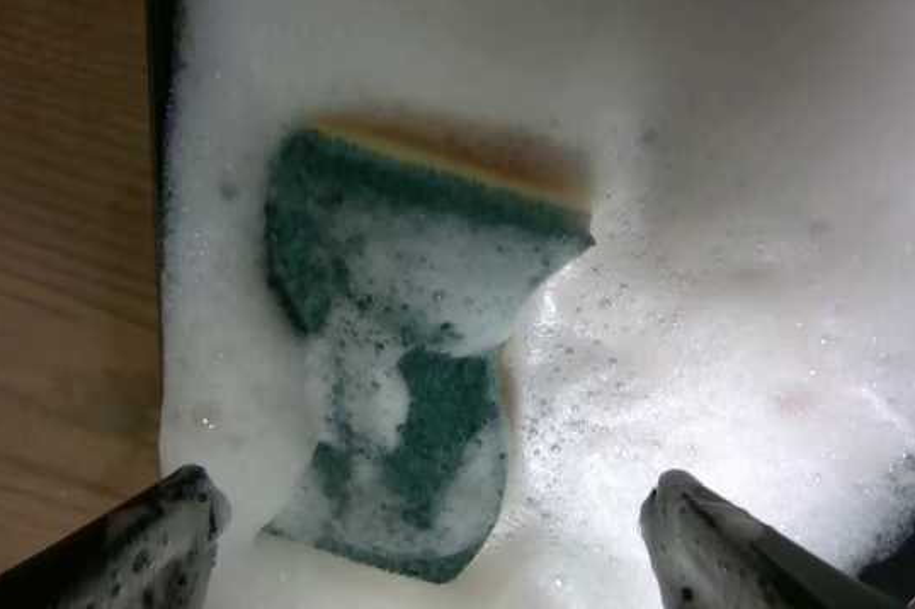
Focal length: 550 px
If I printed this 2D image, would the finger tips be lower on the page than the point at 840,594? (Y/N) N
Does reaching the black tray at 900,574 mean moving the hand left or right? right
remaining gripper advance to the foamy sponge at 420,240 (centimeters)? approximately 6.2 cm
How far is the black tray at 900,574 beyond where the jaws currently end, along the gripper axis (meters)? approximately 0.050 m
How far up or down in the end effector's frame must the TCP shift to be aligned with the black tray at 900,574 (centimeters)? 8.4 cm down
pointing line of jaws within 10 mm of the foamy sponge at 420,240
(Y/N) N
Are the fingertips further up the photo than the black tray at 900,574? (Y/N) Y
